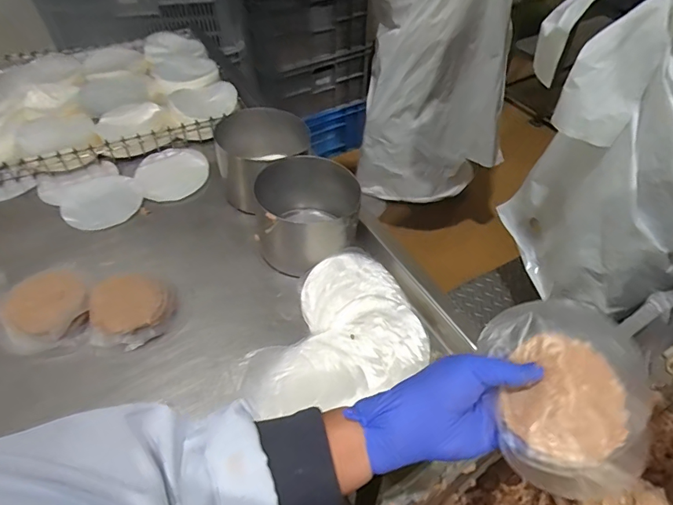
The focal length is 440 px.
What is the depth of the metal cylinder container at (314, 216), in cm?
62.9
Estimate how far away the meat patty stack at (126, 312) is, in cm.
57.1
